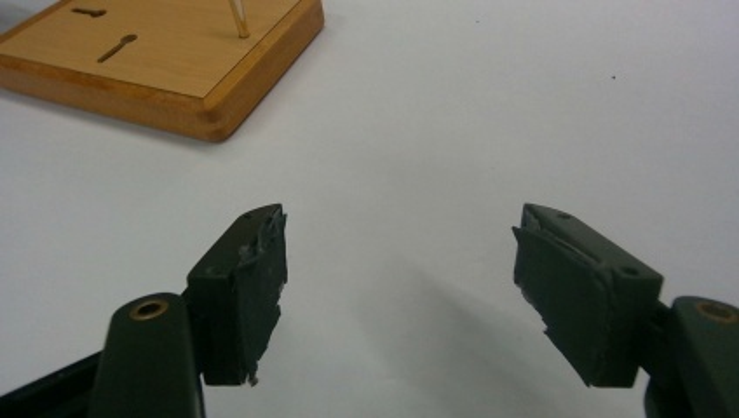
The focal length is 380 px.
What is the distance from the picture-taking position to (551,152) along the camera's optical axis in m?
0.165

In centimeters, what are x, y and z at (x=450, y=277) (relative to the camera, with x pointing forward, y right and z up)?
(13.4, 2.9, -2.4)

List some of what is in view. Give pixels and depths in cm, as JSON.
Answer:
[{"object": "thin upright pin", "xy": [237, 21], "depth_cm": 20.3}]

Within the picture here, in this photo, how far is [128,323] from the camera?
61mm

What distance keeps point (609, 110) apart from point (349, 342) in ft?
0.522

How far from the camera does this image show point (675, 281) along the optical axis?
0.126 meters

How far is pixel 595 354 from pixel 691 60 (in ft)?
0.675

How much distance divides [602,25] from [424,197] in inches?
6.57

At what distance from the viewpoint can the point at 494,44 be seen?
217mm

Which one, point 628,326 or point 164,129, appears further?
point 164,129

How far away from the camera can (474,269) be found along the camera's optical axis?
0.135 m

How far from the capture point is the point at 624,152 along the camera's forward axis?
0.162 metres

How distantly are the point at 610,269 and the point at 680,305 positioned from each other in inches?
0.46

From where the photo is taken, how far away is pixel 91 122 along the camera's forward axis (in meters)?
0.206

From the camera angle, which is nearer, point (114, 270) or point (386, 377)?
point (386, 377)

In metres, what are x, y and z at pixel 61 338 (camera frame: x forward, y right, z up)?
(0.132, -0.108, -0.046)

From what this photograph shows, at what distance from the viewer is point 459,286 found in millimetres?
132

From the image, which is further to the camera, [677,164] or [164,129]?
[164,129]
